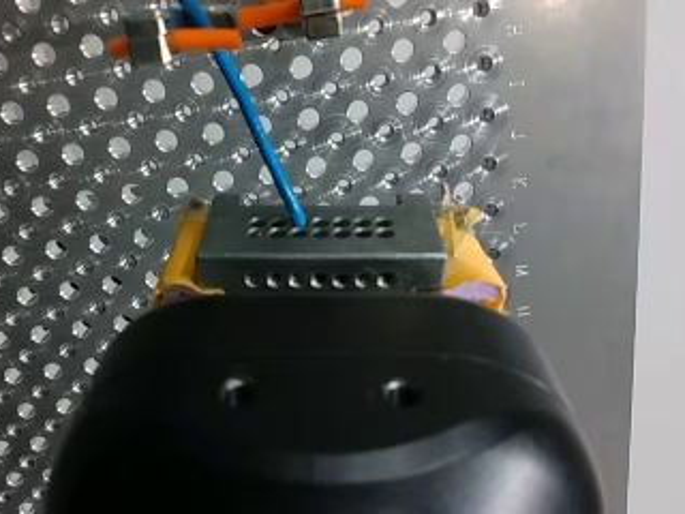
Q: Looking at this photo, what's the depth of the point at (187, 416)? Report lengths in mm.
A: 75
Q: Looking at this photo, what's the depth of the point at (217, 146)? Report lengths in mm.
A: 266
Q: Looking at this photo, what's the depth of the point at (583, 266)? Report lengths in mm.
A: 291
